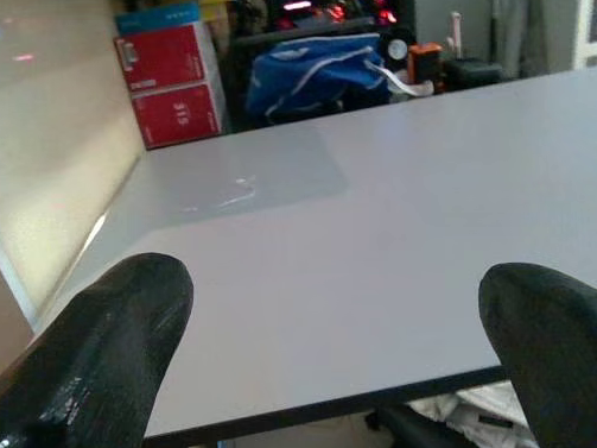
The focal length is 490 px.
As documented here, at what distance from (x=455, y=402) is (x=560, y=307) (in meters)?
0.88

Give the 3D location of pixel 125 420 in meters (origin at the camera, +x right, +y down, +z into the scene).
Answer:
(-0.026, 0.029, 0.072)

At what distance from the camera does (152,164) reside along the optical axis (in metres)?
0.83

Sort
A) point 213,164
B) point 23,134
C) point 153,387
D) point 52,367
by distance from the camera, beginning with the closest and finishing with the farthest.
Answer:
1. point 52,367
2. point 153,387
3. point 23,134
4. point 213,164

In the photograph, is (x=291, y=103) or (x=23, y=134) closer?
(x=23, y=134)

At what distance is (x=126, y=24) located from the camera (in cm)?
90.7

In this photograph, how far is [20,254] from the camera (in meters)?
0.42

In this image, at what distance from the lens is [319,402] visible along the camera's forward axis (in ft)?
0.98

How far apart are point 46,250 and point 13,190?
0.07 metres

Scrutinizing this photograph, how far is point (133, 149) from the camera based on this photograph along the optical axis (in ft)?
2.82

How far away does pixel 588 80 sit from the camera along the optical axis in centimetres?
90.0

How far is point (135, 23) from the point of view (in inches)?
35.72

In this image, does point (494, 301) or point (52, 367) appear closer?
point (52, 367)

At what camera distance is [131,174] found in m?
0.81

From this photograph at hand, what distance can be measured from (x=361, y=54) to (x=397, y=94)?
0.11 metres

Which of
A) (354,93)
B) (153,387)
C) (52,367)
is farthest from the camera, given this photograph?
(354,93)

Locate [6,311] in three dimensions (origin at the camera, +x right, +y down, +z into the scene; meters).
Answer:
(-0.246, 0.074, 0.403)

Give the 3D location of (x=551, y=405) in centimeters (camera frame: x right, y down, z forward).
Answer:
(4.2, 3.0, 7.9)

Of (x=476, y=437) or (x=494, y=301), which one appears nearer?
(x=494, y=301)

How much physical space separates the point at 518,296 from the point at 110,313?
7.1 centimetres

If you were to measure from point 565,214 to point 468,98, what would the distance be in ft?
1.66

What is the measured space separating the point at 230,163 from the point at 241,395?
52.0 cm

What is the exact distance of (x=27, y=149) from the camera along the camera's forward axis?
47.5 cm
